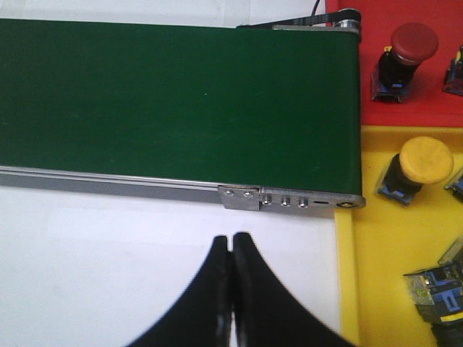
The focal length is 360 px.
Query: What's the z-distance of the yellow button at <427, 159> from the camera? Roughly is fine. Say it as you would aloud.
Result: ten inches
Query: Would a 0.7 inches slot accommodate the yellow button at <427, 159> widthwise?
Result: nope
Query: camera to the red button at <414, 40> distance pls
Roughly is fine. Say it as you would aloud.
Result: twelve inches
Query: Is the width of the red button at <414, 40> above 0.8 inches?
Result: yep
